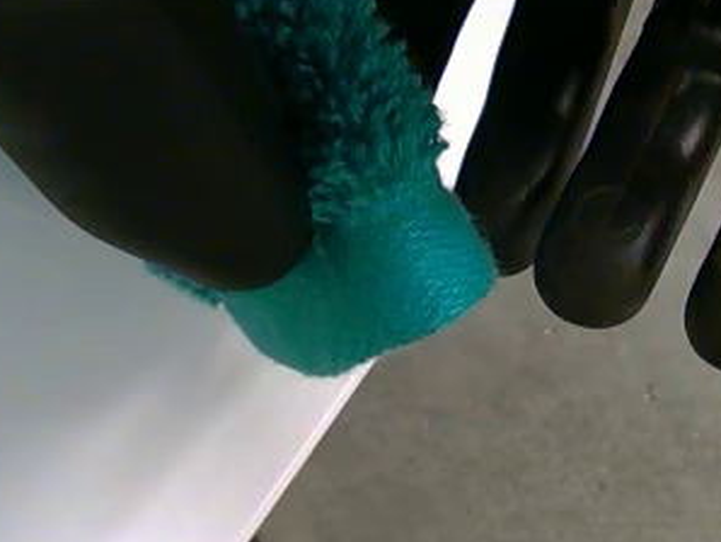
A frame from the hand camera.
In three-dimensional space, how far apart are the point at x=56, y=431 and the point at x=15, y=347? Answer in a sentence.
The vector from the point at x=56, y=431 to the point at x=15, y=347 has a length of 0.019 m.

So which is further, the point at x=81, y=235 or the point at x=618, y=385? Answer in a sentence.
When the point at x=81, y=235 and the point at x=618, y=385 are compared by camera distance, the farther is the point at x=618, y=385.

How much distance lies between the point at x=49, y=414 and the point at x=25, y=480, point to point? Answer in a sentence.
From the point at x=49, y=414 to the point at x=25, y=480 it is 0.014 m.

Find the distance between the point at x=25, y=480 and the camera. Answer in a sentence.
Along the camera's viewing axis, the point at x=25, y=480 is 0.191 m out.

For this image, determine the depth of the point at x=93, y=269. Answer in a sentence.
The distance between the lens and the point at x=93, y=269 is 0.218 m.

distance from the point at x=618, y=385 to the point at x=81, y=235? Reply in plain English.
Straight-line distance, the point at x=618, y=385 to the point at x=81, y=235: 0.650 m.

How far does the camera sit from the point at x=49, y=414? Answer in a sentence.
The z-distance from the camera to the point at x=49, y=414 is 0.199 m.

